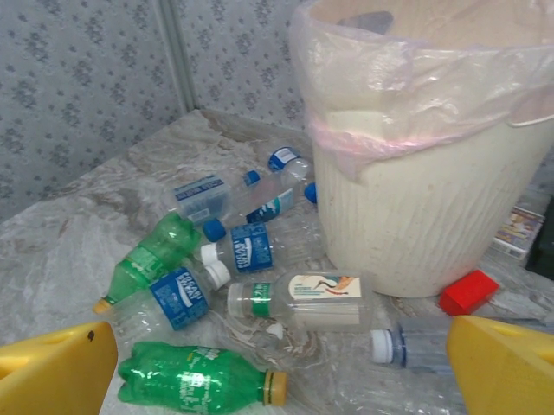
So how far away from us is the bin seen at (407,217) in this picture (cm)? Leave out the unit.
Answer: 32.2
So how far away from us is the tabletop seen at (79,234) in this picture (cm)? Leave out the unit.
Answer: 54.7
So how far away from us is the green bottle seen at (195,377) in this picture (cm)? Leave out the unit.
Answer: 30.5
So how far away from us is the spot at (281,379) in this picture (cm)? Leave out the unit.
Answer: 31.5
